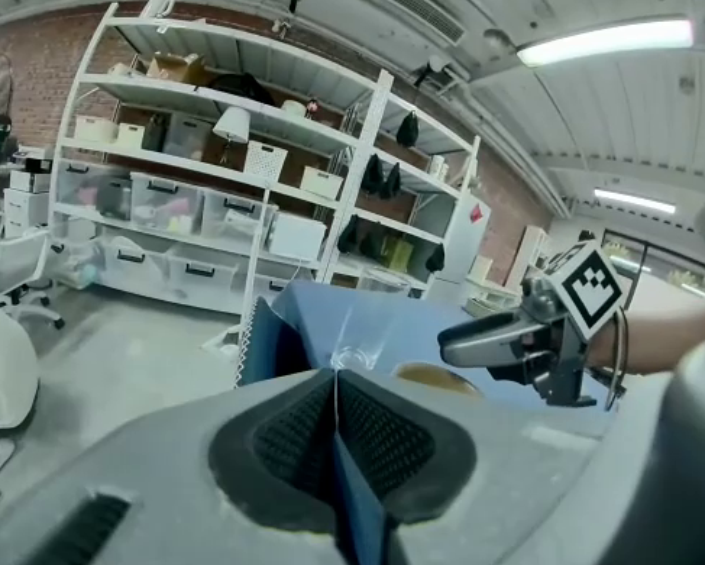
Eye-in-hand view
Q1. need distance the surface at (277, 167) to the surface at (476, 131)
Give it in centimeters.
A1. 247.6 cm

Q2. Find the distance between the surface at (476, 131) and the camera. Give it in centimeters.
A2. 213.0 cm

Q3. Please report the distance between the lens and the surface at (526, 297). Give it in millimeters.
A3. 224 mm

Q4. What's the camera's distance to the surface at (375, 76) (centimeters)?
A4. 162.9 cm

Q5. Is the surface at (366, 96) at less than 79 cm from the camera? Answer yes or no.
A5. no

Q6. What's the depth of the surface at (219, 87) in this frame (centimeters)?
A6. 81.5 cm

